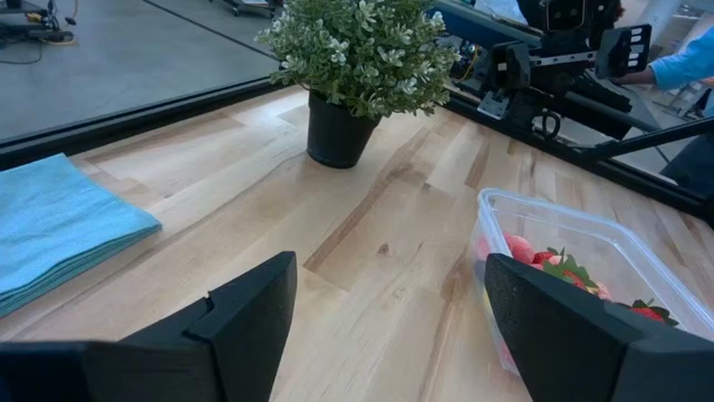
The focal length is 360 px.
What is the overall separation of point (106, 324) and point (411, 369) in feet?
0.588

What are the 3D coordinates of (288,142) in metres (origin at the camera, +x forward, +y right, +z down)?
(0.379, -0.075, -0.065)

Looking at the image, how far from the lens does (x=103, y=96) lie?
67.98 inches

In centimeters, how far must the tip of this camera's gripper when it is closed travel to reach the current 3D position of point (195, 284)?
17.3

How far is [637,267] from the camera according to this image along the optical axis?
0.327 meters

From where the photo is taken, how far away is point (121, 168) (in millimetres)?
292

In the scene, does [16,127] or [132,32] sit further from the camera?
[132,32]

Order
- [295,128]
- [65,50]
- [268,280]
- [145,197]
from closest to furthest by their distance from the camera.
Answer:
[268,280], [145,197], [295,128], [65,50]

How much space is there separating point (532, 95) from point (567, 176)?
207mm

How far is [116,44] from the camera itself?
7.133ft

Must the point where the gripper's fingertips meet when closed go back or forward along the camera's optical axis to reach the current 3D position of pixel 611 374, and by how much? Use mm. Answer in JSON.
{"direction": "back", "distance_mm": 50}

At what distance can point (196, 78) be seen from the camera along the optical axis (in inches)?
81.86

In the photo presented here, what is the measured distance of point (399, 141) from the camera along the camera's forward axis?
0.437 meters

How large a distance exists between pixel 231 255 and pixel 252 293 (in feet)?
0.637

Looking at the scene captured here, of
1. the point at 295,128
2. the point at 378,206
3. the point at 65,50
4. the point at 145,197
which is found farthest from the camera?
the point at 65,50

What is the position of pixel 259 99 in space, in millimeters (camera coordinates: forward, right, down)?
(435, -122, -127)

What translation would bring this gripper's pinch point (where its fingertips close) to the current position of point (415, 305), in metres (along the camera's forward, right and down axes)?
(0.152, 0.030, 0.054)

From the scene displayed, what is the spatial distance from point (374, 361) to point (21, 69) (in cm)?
236.0

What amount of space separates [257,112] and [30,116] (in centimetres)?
168.5

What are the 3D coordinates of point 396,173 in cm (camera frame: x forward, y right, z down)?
(38.4, 3.9, -3.3)

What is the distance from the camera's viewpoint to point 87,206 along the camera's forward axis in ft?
0.830

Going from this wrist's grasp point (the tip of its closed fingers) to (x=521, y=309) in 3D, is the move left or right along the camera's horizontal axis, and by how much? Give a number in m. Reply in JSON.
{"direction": "right", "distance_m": 0.029}

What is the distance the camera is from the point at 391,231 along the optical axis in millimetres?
314

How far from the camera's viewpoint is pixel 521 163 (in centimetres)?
49.0

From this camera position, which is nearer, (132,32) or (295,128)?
(295,128)

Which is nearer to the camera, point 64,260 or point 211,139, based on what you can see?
point 64,260
